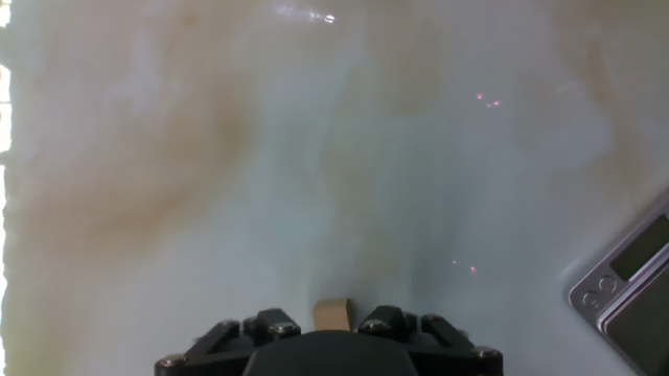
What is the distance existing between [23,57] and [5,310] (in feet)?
0.495

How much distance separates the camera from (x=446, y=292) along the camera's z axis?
28.0cm

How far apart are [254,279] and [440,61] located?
0.170 meters

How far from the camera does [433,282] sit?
0.280 meters

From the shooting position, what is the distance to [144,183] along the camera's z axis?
0.281 m

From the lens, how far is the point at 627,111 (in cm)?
27.8

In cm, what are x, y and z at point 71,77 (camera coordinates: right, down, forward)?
(-15.7, -6.3, 28.0)

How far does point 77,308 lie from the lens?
0.924ft

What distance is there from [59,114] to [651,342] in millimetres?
365

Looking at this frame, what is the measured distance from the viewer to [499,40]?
27.8 cm

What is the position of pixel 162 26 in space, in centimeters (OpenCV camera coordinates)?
(-10.3, -9.3, 28.0)

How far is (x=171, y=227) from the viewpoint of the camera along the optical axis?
28.1 cm

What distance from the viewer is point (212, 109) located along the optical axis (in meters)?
0.280

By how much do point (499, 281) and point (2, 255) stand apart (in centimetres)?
29.5

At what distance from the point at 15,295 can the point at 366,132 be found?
0.231 m

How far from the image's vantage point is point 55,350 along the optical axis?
28.2 centimetres

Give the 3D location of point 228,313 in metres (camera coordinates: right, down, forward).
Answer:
(-0.065, 0.077, 0.281)

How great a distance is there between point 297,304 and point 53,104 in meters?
0.186
